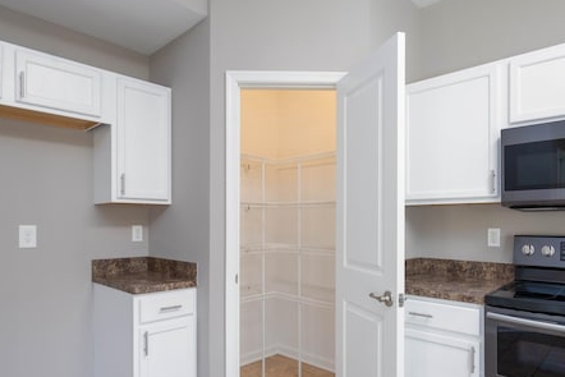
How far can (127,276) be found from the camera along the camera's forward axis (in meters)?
2.45

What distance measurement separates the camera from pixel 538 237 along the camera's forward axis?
81.3 inches

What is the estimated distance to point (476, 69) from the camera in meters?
2.10

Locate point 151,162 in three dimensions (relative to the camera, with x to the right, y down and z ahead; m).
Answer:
(-0.84, -0.16, 2.46)

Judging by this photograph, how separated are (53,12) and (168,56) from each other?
67 cm

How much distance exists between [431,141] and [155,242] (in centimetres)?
195

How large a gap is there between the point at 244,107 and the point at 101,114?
1.43m

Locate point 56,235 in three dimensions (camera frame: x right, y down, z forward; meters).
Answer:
(-1.39, 0.30, 2.33)

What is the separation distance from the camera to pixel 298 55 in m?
2.24

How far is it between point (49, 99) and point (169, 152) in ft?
2.37

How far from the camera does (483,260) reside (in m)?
2.33

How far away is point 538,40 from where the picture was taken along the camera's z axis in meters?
2.28

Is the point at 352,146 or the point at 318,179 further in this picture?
the point at 318,179

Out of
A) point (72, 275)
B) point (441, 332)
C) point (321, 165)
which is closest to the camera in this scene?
point (441, 332)

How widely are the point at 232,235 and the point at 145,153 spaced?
0.80m

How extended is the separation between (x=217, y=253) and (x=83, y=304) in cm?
101

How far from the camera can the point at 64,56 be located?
2.45m

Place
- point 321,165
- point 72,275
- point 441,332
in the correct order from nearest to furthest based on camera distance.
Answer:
point 441,332, point 72,275, point 321,165

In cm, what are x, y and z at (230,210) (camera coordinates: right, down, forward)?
(-30, 13, 221)

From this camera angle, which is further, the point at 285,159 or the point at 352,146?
the point at 285,159

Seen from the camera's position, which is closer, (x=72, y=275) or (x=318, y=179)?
(x=72, y=275)

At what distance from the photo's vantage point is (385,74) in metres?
1.71

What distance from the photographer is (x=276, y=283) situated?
352cm
